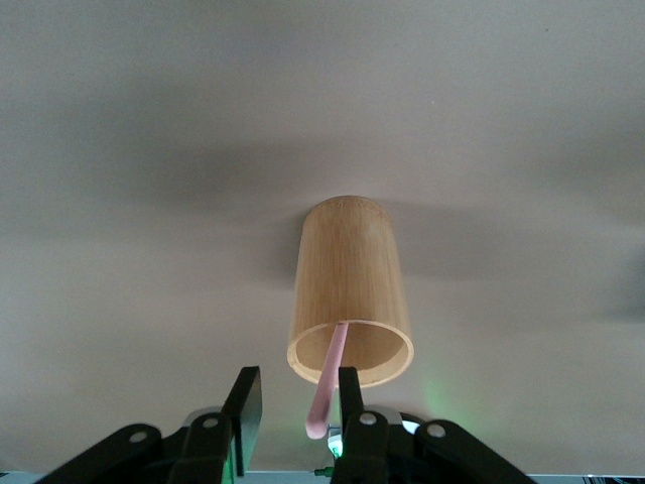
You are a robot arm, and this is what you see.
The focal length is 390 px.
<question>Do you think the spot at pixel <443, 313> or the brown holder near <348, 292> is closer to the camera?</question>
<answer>The closer one is the brown holder near <348, 292>.</answer>
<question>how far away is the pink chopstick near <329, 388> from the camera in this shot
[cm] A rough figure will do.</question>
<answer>17 cm.</answer>
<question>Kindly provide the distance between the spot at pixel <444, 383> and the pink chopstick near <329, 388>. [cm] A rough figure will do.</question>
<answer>It comes to 39 cm.</answer>
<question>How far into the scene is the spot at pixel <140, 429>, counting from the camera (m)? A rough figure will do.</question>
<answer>0.11 m, roughly.</answer>
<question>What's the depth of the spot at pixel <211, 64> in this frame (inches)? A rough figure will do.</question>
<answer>Estimated at 10 in.</answer>
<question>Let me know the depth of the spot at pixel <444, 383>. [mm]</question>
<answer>Depth: 509 mm.</answer>
